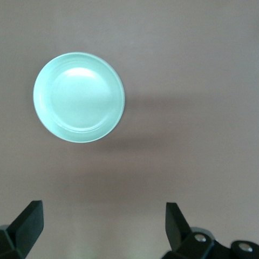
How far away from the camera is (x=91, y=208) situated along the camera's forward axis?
1.838ft

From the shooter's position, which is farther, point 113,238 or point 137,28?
point 113,238

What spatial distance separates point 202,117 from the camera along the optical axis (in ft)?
1.647

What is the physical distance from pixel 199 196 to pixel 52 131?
0.411 meters

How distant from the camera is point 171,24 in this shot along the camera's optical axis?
44.3 centimetres

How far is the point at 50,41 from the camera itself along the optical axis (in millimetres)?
441

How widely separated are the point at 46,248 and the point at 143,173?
36.9 centimetres

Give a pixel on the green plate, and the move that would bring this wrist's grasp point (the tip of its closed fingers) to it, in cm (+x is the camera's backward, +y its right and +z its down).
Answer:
(79,97), offset (-31.0, -9.7, -13.4)

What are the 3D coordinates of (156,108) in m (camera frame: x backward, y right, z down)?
(-0.492, 0.062, -0.049)

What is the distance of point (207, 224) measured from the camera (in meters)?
0.587

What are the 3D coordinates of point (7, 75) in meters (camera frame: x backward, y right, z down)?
(-0.457, -0.275, -0.121)

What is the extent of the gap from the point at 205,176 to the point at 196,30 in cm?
35.1

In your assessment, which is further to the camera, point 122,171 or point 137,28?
point 122,171

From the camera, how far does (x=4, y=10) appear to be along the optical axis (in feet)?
1.380

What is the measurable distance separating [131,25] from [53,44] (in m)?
0.173

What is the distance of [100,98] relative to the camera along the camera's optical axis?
1.559ft

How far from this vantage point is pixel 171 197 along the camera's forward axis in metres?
0.559

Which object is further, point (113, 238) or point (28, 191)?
point (113, 238)
